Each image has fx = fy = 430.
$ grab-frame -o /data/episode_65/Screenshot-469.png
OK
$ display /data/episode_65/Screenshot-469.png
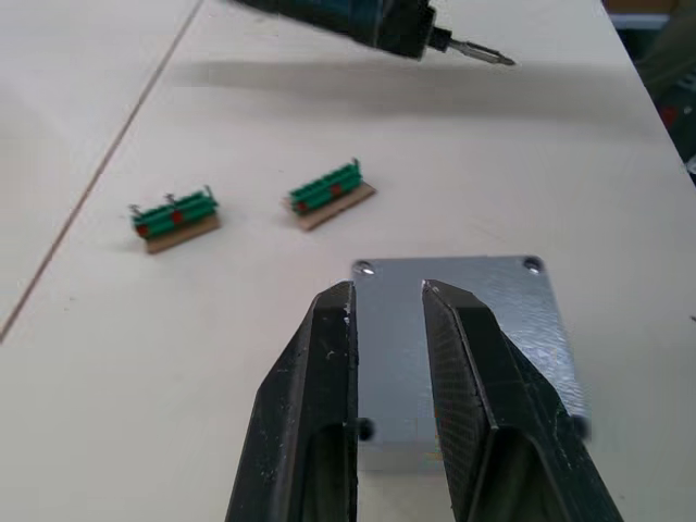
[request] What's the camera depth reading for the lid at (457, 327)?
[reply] 0.074 m
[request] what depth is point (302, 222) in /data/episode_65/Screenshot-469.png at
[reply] 0.254 m
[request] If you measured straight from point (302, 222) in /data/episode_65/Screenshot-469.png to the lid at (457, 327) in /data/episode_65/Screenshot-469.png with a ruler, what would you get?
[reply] 0.189 m
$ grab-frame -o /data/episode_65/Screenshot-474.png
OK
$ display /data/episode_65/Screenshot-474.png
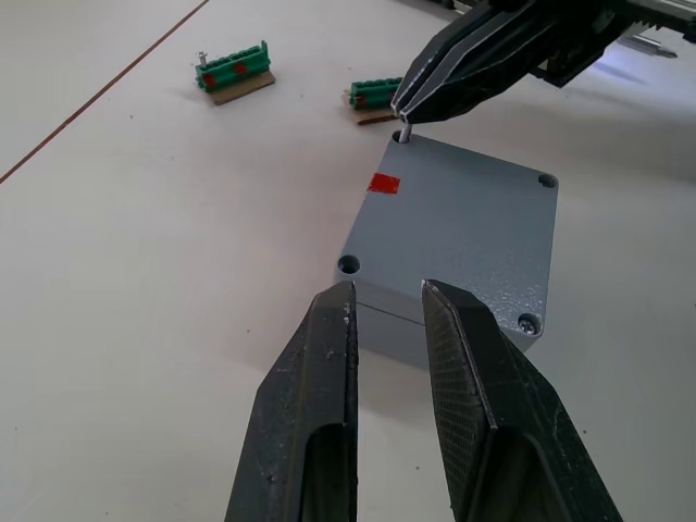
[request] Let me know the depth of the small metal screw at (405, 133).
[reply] 0.177 m
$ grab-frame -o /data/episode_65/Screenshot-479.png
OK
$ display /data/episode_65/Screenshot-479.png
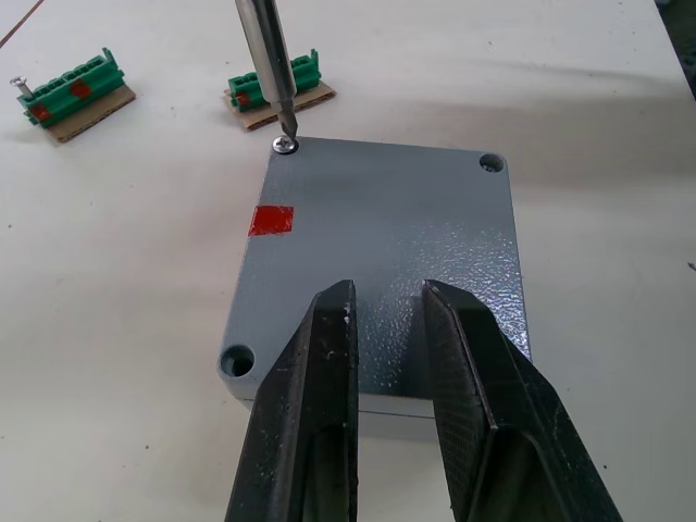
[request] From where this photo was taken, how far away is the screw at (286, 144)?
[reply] 0.127 m
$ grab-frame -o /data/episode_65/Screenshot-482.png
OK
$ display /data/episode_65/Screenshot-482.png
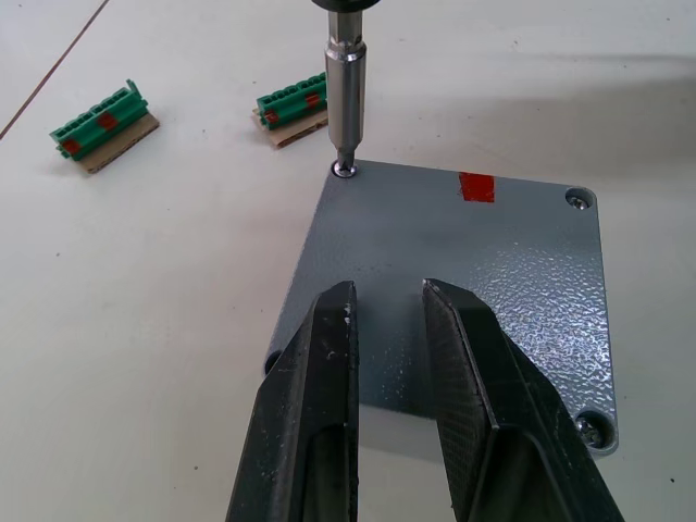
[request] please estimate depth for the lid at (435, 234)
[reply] 0.113 m
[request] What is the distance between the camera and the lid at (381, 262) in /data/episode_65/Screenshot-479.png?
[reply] 0.109 m
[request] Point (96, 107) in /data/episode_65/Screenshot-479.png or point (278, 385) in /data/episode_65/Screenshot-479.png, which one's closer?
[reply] point (278, 385) in /data/episode_65/Screenshot-479.png
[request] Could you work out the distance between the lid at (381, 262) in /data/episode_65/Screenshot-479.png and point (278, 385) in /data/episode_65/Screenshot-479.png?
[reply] 0.050 m
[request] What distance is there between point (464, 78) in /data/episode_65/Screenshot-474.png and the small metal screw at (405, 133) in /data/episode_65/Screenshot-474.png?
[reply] 0.032 m
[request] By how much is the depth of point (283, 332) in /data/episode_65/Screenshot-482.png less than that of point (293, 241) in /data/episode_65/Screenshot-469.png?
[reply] 0.158 m
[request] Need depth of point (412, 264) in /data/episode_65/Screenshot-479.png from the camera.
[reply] 0.109 m
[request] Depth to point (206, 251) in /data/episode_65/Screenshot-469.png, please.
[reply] 0.256 m
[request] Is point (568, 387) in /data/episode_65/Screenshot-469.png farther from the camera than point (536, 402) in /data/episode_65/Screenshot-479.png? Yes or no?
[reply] yes
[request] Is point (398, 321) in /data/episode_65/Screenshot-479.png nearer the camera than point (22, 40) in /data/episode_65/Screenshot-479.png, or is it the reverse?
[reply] point (398, 321) in /data/episode_65/Screenshot-479.png
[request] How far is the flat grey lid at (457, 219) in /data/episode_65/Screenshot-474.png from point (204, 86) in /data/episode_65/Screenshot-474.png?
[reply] 0.185 m
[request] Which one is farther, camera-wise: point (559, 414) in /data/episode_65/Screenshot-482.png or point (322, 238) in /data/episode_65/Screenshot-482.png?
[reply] point (322, 238) in /data/episode_65/Screenshot-482.png
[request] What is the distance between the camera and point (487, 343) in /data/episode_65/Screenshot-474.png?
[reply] 0.071 m
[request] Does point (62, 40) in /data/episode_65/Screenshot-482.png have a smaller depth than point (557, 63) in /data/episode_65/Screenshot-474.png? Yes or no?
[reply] no
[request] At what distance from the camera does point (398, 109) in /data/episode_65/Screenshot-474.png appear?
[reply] 0.173 m
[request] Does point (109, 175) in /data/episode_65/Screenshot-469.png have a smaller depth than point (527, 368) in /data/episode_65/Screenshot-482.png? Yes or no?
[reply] no
